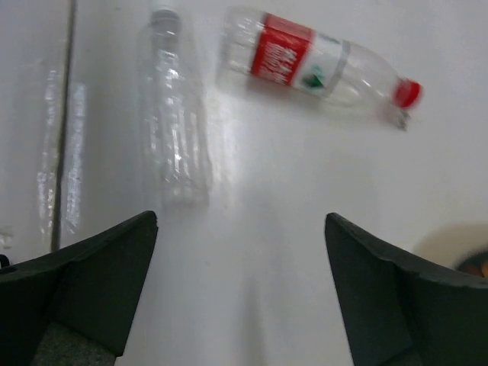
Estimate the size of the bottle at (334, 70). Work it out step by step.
Actual size ≈ 22.5 cm
Opposite edges: (224, 31), (418, 100)
Size in pixels = sqrt((418 - 224)^2 + (100 - 31)^2) = 206 px
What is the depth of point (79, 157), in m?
0.298
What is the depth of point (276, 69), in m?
0.311
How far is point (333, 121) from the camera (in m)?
0.352
